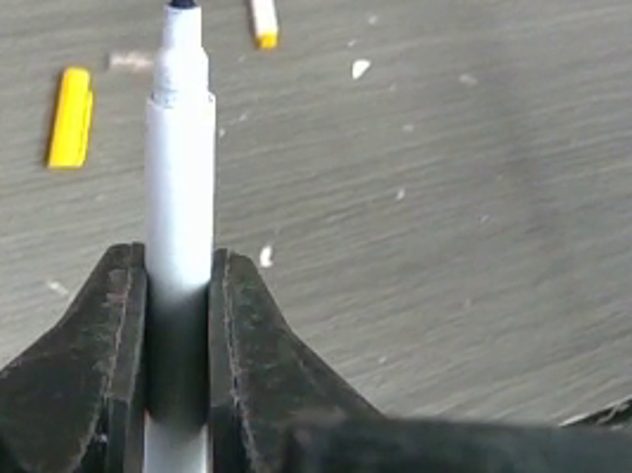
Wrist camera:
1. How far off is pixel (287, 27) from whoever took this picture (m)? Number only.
0.43
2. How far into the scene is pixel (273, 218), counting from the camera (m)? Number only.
0.41
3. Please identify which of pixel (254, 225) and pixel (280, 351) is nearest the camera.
pixel (280, 351)
